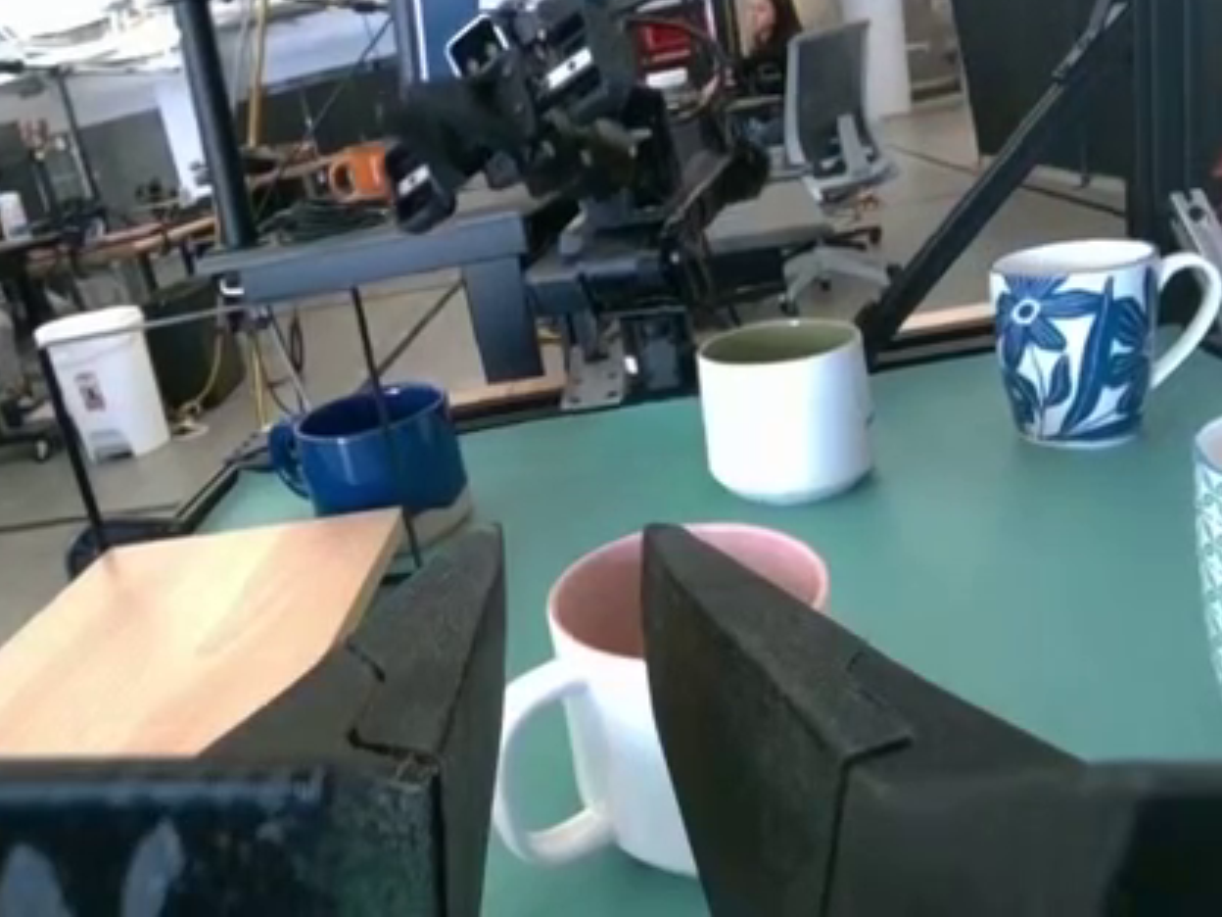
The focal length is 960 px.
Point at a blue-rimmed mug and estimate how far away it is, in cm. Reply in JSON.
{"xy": [1076, 289], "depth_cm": 51.3}
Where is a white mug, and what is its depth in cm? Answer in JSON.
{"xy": [782, 368], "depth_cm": 53.8}
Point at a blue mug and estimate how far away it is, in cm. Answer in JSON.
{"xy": [356, 474], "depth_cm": 60.1}
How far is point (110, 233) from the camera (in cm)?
504.4
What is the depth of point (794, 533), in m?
0.524
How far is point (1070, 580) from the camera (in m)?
0.430
